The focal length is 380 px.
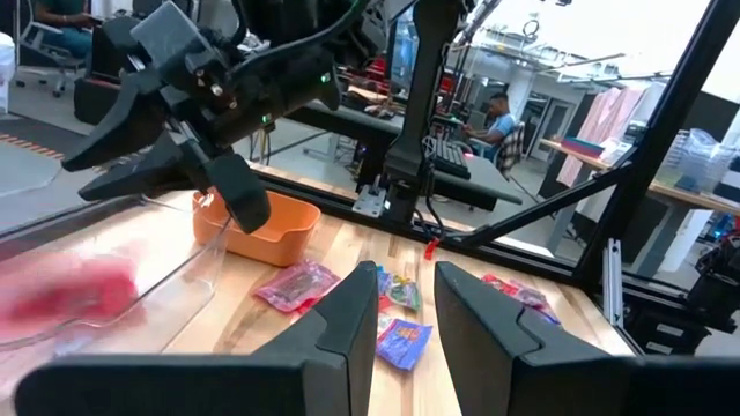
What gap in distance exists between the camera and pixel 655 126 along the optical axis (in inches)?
22.52

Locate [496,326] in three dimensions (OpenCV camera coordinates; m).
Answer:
(0.022, 0.021, 0.068)

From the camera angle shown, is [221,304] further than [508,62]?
No

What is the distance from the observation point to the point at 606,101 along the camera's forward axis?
3.498 m

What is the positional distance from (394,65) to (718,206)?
165.6 cm

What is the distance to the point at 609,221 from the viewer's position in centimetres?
62.4

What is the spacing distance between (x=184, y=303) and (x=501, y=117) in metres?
3.727

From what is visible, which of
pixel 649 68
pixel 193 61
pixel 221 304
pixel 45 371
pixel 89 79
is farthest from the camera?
pixel 649 68

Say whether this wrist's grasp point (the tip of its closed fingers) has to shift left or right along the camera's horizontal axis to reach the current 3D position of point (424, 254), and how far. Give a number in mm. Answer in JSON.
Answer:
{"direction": "right", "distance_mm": 76}

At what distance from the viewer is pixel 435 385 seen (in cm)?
35.2

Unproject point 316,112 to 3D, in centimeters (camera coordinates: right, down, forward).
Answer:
(-15.5, -26.8, 101.7)

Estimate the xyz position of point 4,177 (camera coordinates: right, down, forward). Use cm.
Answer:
(-223.4, -20.6, 224.5)

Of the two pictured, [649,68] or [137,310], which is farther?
[649,68]

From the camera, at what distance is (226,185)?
0.790 feet

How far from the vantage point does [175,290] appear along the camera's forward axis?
1.224 feet

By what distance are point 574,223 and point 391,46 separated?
9.985 feet

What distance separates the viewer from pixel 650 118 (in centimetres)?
58.4

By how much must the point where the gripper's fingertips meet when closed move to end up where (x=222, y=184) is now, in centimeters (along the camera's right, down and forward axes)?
(-10.7, -3.7, 13.1)

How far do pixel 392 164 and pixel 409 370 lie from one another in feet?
1.192

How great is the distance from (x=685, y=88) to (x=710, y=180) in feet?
5.322

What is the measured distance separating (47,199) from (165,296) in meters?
0.224

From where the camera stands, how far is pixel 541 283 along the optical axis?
2.120ft

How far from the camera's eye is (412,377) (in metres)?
0.355

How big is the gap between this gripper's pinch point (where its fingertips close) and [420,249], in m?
0.551

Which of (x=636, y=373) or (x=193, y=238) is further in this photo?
(x=193, y=238)

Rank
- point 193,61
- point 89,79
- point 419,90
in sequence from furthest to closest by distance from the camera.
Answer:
point 89,79 → point 419,90 → point 193,61

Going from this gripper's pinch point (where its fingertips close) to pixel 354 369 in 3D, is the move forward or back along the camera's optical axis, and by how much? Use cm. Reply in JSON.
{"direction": "back", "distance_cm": 4.7}
